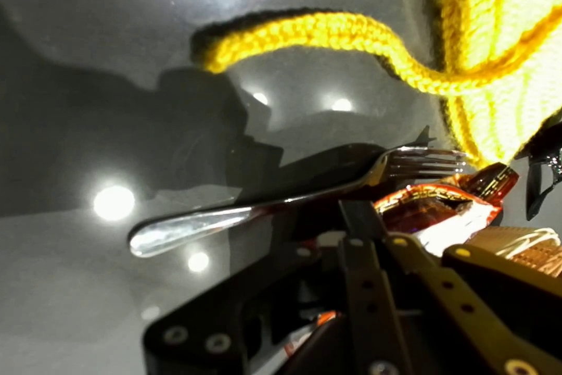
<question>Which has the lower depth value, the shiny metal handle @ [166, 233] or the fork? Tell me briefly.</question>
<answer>The shiny metal handle, I think.</answer>
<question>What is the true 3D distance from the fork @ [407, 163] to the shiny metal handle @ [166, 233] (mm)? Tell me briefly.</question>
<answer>Roughly 144 mm in a straight line.</answer>
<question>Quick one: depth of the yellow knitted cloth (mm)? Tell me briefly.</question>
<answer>Close to 203 mm.</answer>
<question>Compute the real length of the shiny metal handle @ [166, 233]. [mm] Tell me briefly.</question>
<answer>Around 54 mm long.</answer>
